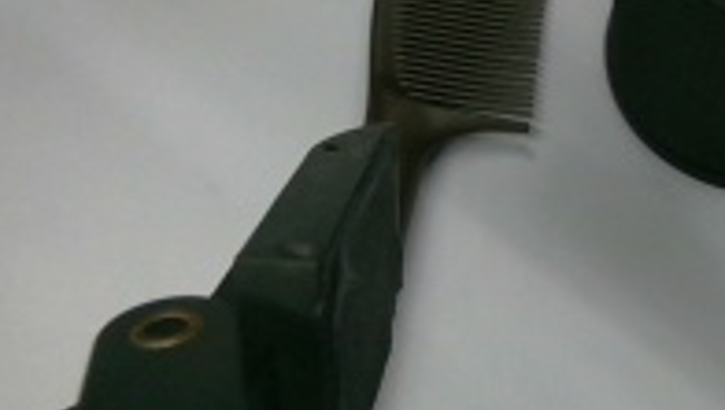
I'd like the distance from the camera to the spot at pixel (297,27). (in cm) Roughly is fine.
The depth is 25 cm.

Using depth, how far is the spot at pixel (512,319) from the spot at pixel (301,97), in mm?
89 mm

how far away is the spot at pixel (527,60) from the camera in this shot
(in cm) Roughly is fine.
22 cm from the camera.

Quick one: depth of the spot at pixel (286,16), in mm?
That's 250 mm.

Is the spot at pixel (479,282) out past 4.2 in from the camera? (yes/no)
yes

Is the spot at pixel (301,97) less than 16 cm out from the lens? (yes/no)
no

